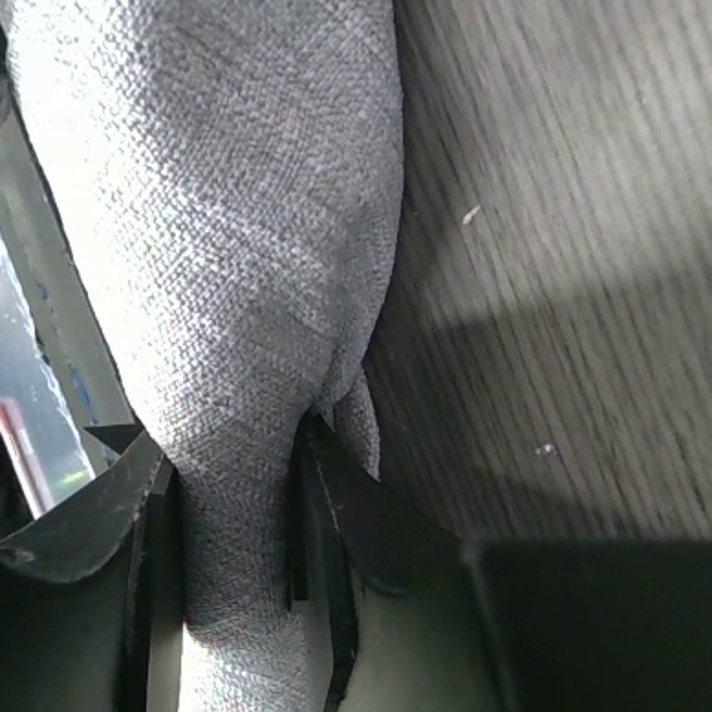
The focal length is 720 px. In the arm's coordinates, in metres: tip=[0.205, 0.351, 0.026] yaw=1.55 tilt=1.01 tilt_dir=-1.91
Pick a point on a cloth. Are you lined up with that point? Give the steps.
Cloth: at (202, 48)
Where the gripper would land if it went straight down: (302, 403)
Offset right in the image ~ 0.017 m (measured parallel to the ground, though from here the point appears left of the landing spot)
Offset up in the image ~ 0.080 m
Image right, in the arm's axes = (cos(yaw), sin(yaw)) = (cos(1.55), sin(1.55)) = (0.021, 1.000)
Image up, in the arm's axes = (-sin(yaw), cos(yaw)) = (-1.000, 0.021)
Move = offset right * image right + offset up * image up = 0.017 * (0.021, 1.000) + 0.080 * (-1.000, 0.021) = (-0.080, 0.019) m
Goal = tip + move = (0.205, 0.351) + (-0.080, 0.019) = (0.125, 0.370) m
Distance to move = sqrt((-0.080)**2 + 0.019**2) = 0.082 m
Lined up (within 0.02 m)? 0.082 >= 0.02, so no
